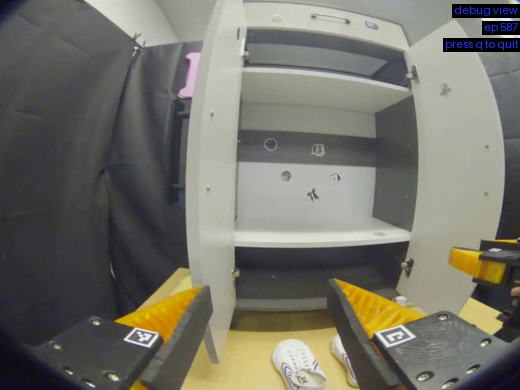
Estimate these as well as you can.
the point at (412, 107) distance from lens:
48.5 centimetres.
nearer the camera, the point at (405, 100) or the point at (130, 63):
The point at (405, 100).
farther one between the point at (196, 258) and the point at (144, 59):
The point at (144, 59).
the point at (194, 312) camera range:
12.3 centimetres.
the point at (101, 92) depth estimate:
70.8 centimetres.
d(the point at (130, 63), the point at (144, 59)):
6.9 centimetres.
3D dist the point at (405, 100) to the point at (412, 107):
4.9 centimetres.
